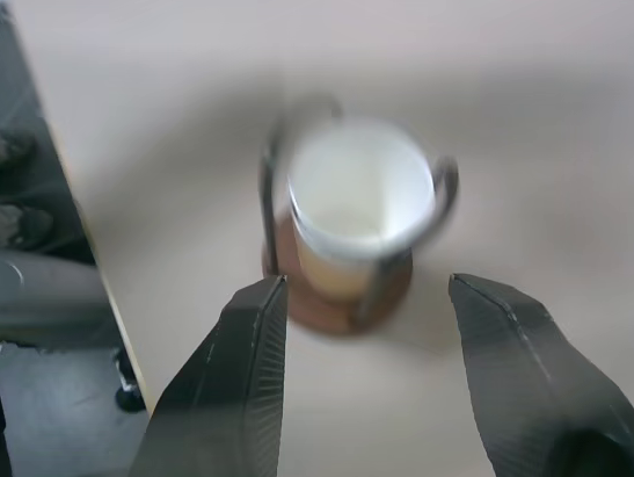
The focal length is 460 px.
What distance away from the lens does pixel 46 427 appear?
979 millimetres

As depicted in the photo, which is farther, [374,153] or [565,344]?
[374,153]

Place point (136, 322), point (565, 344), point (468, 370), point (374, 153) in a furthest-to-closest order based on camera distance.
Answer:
1. point (136, 322)
2. point (374, 153)
3. point (468, 370)
4. point (565, 344)

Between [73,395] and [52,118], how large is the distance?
2.824 feet

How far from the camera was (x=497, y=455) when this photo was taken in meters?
0.075

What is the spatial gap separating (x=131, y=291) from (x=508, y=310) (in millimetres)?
284

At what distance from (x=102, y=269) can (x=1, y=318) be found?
16.3cm

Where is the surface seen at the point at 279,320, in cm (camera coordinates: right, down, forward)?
(-0.7, 1.6, 8.7)

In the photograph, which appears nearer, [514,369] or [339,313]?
[514,369]

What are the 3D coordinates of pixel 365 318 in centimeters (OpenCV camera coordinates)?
(3.3, 5.3, 30.5)

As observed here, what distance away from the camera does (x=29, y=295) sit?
0.429 metres

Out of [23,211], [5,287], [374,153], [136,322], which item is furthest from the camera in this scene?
[23,211]

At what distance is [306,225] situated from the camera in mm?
217

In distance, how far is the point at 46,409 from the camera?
994 mm

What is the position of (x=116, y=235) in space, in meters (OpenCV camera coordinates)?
(-0.141, -0.002, 0.325)

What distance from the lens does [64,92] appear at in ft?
1.203

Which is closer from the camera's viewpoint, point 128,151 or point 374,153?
point 374,153

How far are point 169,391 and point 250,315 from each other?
0.67 inches

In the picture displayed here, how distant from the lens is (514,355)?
0.230 feet

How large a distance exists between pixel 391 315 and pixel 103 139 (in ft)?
0.827

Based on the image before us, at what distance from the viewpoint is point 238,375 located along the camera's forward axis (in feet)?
0.210

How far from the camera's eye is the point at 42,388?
101.2 centimetres

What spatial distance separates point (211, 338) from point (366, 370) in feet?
0.786
